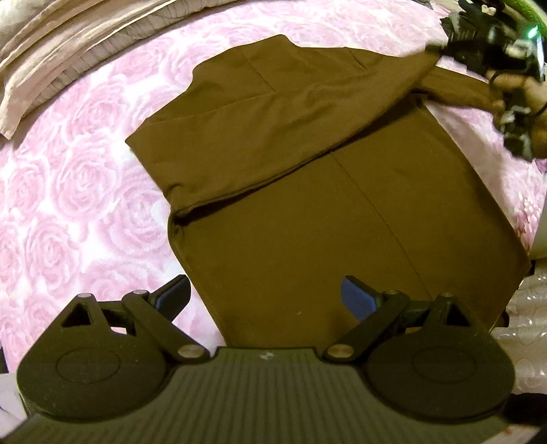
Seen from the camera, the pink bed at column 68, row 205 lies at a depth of 28.7 cm.
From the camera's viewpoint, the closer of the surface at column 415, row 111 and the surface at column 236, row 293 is the surface at column 236, row 293.
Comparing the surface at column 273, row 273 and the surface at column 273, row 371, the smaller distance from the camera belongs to the surface at column 273, row 371.
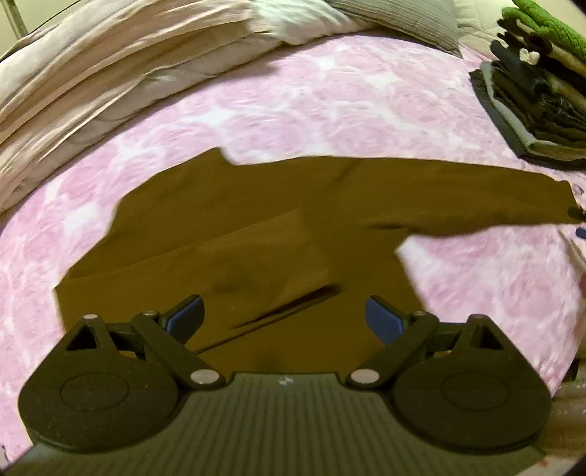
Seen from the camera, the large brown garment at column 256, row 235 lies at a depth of 32.1 cm.
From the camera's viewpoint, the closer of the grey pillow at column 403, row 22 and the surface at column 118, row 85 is the surface at column 118, row 85.
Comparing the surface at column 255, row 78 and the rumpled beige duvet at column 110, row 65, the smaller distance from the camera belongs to the rumpled beige duvet at column 110, row 65.
